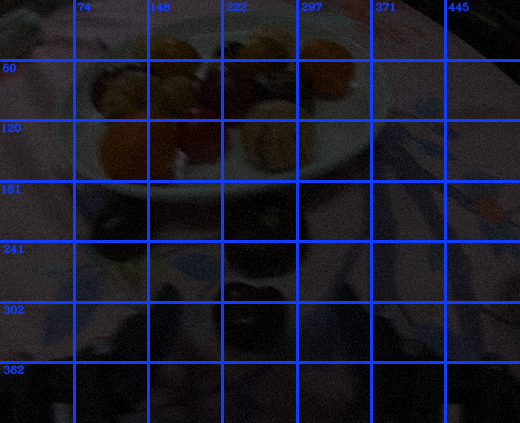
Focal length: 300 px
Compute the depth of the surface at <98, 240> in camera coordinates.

about 5.3 inches

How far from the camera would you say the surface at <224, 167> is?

about 7.0 inches

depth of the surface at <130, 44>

about 9.8 inches

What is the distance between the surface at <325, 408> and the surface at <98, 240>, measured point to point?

about 5.2 inches

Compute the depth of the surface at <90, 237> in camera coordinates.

about 5.4 inches

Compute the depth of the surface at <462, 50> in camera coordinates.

about 11.9 inches

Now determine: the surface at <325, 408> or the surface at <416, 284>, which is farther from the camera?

the surface at <416, 284>

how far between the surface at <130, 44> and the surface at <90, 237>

about 8.5 inches

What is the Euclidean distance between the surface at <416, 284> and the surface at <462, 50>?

about 14.4 inches

